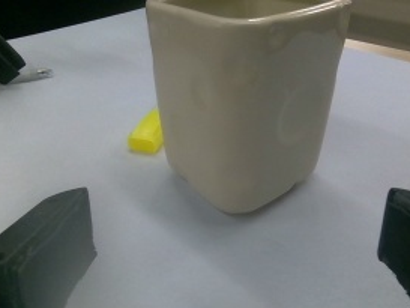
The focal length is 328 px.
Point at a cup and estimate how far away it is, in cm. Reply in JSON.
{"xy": [248, 98], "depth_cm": 13.8}
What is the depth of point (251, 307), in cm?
14.8
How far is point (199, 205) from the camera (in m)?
0.200
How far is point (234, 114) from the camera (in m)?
0.142
